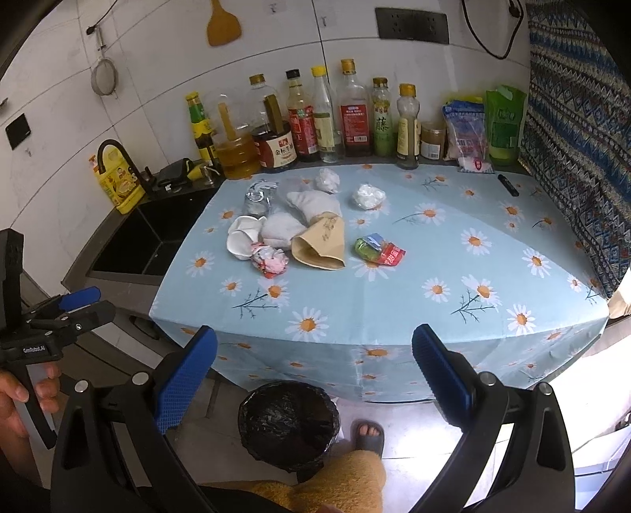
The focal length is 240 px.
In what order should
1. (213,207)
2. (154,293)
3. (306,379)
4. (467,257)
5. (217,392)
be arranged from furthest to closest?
(217,392), (213,207), (306,379), (154,293), (467,257)

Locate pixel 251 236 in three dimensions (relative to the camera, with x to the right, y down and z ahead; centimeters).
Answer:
(-9.3, -3.8, 35.9)

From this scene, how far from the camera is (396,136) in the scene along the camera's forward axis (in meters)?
0.52

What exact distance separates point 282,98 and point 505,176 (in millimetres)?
601

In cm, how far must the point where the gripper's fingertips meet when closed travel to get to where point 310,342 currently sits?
17.4

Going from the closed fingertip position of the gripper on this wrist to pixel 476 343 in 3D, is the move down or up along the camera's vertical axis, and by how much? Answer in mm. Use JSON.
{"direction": "down", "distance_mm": 68}

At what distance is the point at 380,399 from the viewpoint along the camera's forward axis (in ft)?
1.89

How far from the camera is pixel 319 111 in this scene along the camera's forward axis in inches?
18.67

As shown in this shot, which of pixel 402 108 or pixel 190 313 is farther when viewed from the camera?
pixel 402 108

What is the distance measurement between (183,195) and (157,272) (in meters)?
0.29

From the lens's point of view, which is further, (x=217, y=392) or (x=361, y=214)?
(x=217, y=392)

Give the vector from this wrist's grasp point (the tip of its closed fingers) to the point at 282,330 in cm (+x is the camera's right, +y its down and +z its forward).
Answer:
(-4.1, 5.3, 17.6)

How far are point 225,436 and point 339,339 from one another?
3.474ft

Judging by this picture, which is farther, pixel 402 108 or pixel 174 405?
pixel 402 108

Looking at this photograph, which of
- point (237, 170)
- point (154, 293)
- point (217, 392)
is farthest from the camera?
point (217, 392)

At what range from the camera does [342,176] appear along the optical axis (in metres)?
0.52

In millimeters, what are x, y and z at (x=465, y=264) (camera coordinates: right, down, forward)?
(231, 5, 314)

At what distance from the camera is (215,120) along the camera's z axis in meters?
0.53

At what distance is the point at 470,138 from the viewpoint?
436mm

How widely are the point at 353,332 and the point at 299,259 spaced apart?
0.416 feet

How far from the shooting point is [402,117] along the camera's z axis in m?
0.42

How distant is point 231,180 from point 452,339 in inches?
24.38

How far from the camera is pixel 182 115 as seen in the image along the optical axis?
565 millimetres

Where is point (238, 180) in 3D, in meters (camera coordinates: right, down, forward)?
(-0.198, -0.219, 0.603)

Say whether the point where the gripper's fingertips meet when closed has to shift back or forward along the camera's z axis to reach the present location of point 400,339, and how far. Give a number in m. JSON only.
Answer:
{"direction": "forward", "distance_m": 0.140}

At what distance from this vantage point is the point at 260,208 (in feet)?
1.36

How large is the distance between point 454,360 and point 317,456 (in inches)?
21.52
